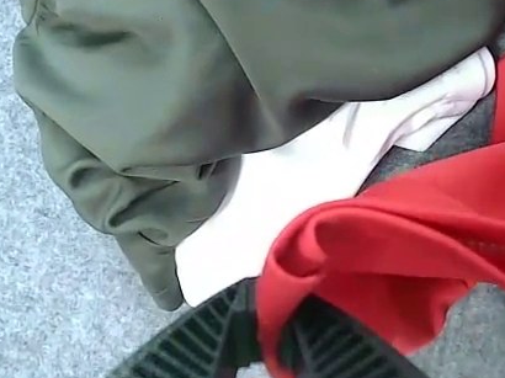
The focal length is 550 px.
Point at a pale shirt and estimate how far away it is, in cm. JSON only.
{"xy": [275, 198], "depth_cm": 23.5}
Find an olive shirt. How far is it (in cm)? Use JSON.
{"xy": [238, 27], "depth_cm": 19.4}
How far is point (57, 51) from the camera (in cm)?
24.3
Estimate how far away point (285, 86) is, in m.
0.198
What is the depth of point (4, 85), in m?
0.310
